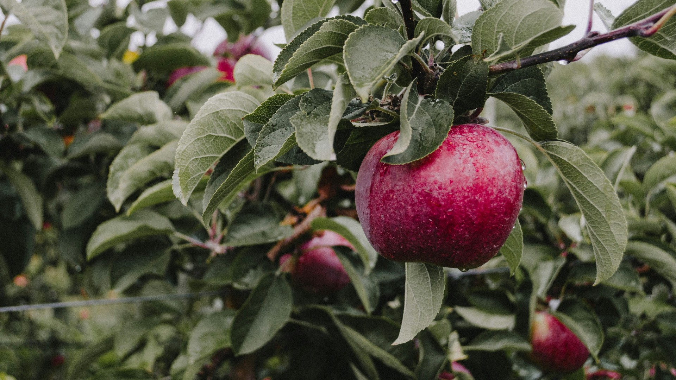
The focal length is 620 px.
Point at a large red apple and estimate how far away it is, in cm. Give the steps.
Position in the image: (443, 198)
Edge pixels: (360, 219), (525, 180)
Size in the image = √((525 - 360)² + (219 - 180)²) = 170 px
Physical size ≈ 7.9 cm
Distance = focal length × physical size / size in the image = 620 × 7.9 / 170 = 28.8 cm
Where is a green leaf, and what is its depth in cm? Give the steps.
Position in the image: (593, 204)
Edge pixels: (564, 142), (618, 265)
Size in the image = √((618 - 564)² + (265 - 142)²) = 134 px
Physical size ≈ 6.6 cm
Distance = focal length × physical size / size in the image = 620 × 6.6 / 134 = 30.5 cm
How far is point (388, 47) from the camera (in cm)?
27.7
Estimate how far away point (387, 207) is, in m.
0.293
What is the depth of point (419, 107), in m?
0.291
